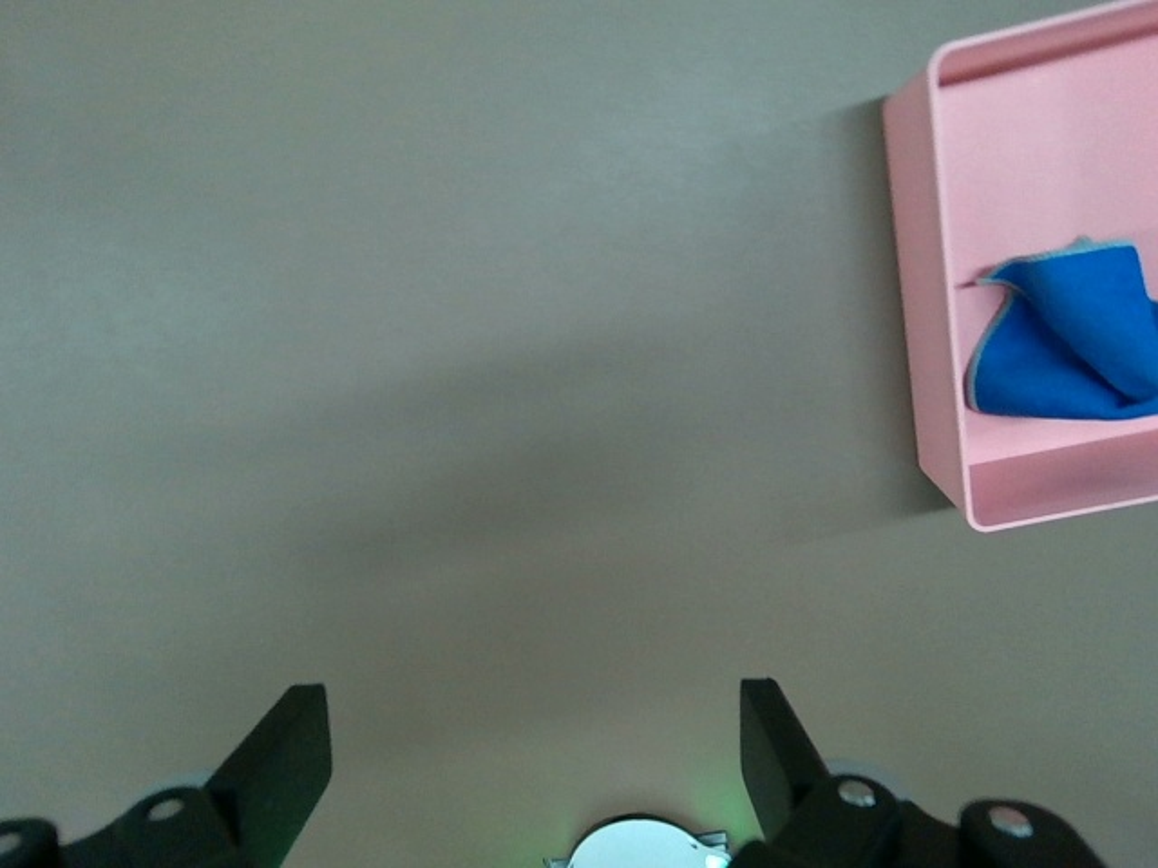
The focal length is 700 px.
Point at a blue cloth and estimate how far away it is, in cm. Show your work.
Position in the image: (1068, 351)
Opposite edges: (1061, 250), (1061, 416)
Size in the image = 416 - 250 = 166 px
Actual size ~ 11.9 cm
Depth = focal length * actual size / size in the image = 700 * 11.9 / 166 = 50.2 cm
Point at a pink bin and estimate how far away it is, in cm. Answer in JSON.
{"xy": [1023, 136], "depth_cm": 51.4}
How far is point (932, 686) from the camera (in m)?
0.641
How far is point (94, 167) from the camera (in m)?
0.546
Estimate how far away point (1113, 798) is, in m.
0.666
